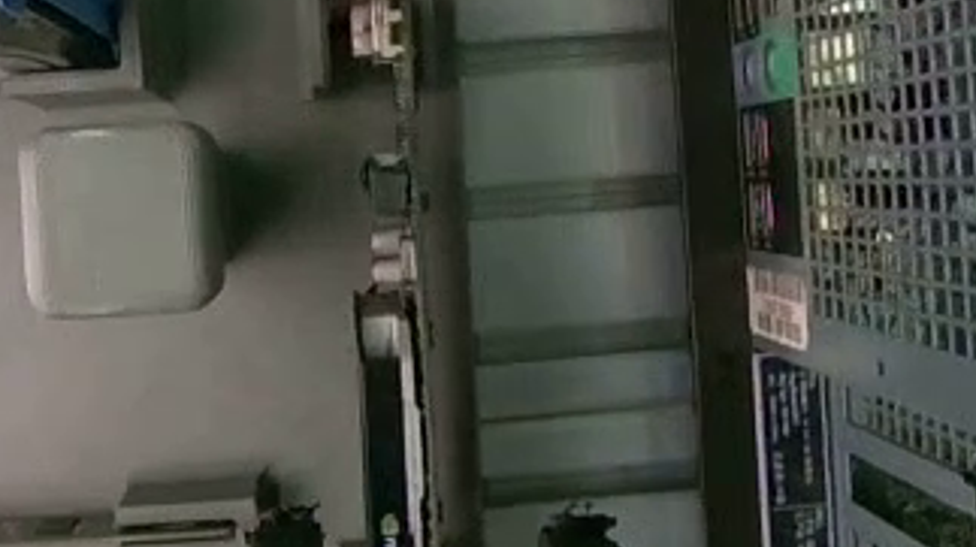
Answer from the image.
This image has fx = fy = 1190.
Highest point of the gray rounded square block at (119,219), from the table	5.7 in
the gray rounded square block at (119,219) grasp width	1.1 in
